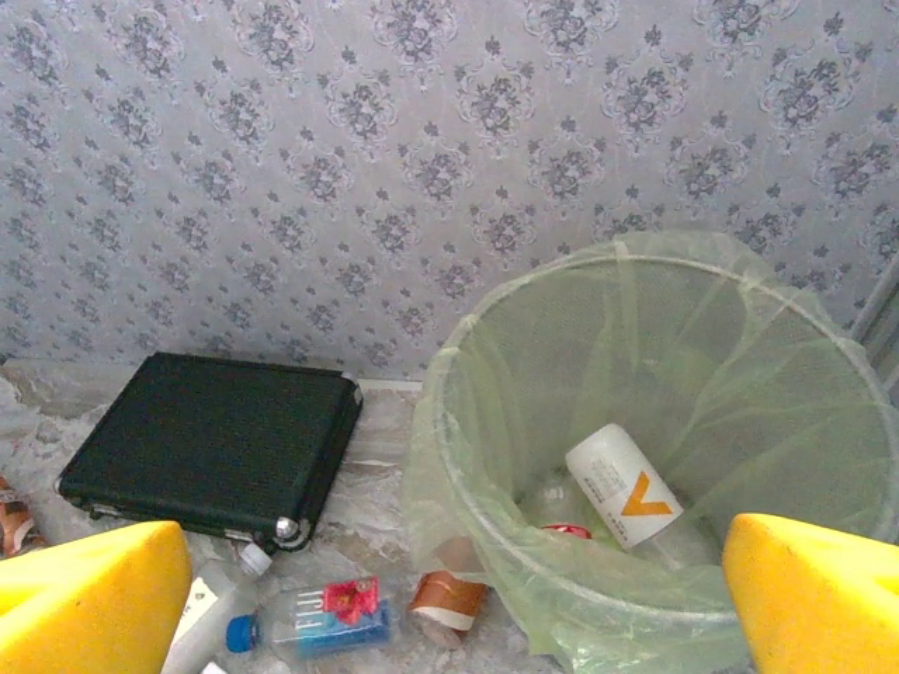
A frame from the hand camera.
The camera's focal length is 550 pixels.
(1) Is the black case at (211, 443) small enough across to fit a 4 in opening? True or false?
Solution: false
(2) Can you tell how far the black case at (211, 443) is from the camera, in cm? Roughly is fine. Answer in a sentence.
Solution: Looking through the camera, the black case at (211, 443) is about 61 cm away.
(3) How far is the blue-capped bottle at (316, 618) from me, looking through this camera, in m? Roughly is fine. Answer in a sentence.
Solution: The camera sees the blue-capped bottle at (316, 618) at a depth of 0.48 m.
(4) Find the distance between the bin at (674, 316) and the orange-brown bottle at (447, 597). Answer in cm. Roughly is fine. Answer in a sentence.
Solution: The 3D distance between the bin at (674, 316) and the orange-brown bottle at (447, 597) comes to 30 cm.
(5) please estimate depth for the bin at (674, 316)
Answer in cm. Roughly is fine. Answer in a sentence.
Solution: The bin at (674, 316) appears at a camera distance of 42 cm.
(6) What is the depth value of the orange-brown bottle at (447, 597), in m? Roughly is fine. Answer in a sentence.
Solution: The camera is separated from the orange-brown bottle at (447, 597) by 0.47 m.
